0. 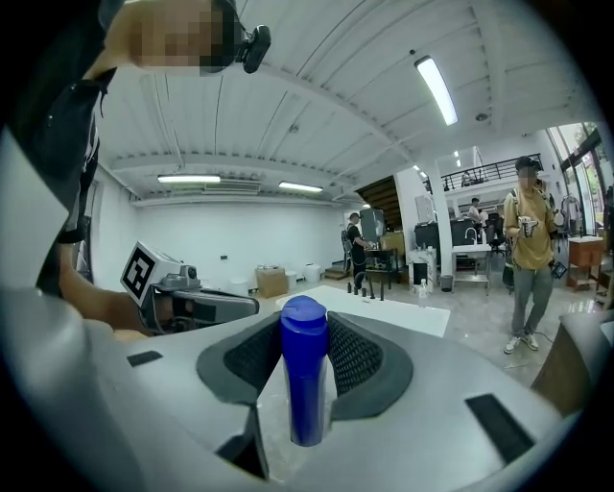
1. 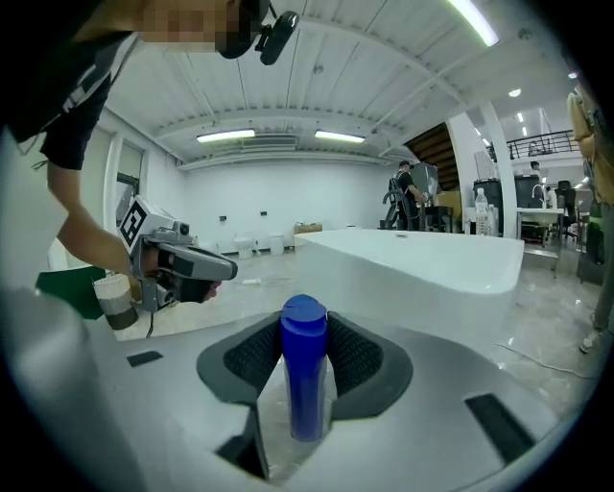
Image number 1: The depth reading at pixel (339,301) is 0.52 m.
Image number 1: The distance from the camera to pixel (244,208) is 3.72 m.
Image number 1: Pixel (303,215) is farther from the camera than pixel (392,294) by 3.80 m.
